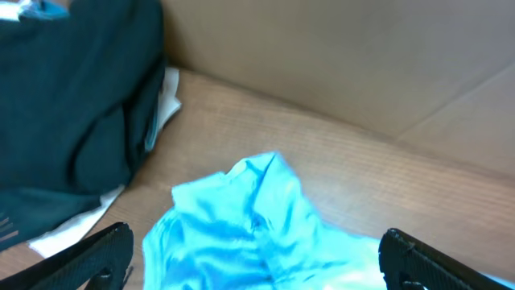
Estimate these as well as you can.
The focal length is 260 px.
Distance between end-effector fingertips and the cloth at (79,87) in inches? Format: JSON -> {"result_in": 8}
